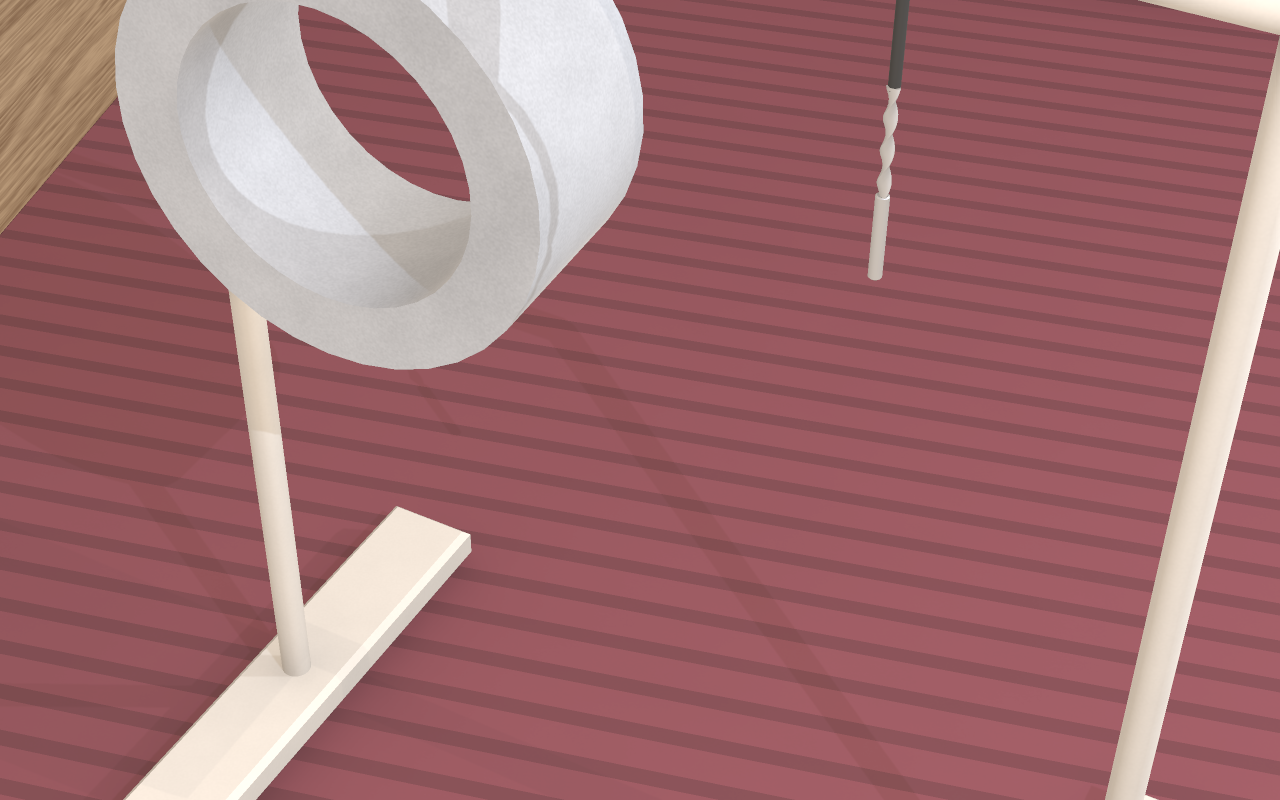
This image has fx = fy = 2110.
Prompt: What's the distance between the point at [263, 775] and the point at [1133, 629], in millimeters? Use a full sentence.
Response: Taking depth into account, the point at [263, 775] and the point at [1133, 629] are 289 millimeters apart.

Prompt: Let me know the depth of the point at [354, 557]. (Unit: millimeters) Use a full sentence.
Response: The point at [354, 557] is at a depth of 707 millimeters.

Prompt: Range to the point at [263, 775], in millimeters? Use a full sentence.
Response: The camera's distance to the point at [263, 775] comes out to 639 millimeters.

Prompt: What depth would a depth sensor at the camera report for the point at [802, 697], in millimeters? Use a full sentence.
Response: The point at [802, 697] lies at roughly 680 millimeters from the camera.

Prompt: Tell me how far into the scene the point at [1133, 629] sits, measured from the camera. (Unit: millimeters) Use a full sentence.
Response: The z-distance from the camera to the point at [1133, 629] is 705 millimeters.

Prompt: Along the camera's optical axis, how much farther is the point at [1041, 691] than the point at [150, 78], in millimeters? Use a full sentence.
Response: From the camera, the point at [1041, 691] is more distant than the point at [150, 78] by 213 millimeters.

